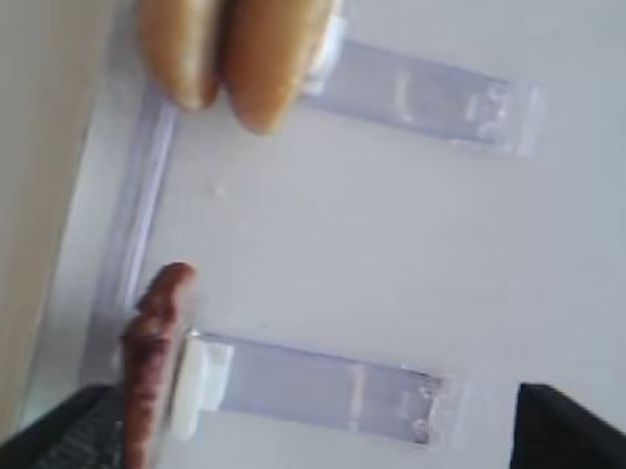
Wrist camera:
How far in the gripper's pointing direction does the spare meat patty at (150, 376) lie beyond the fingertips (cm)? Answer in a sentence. Along where the gripper points, the separation between its tips and the spare meat patty at (150, 376) is 7.8 cm.
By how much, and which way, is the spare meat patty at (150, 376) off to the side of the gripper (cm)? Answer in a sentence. The lateral move that lines the hand up with the spare meat patty at (150, 376) is 5.3 cm left.
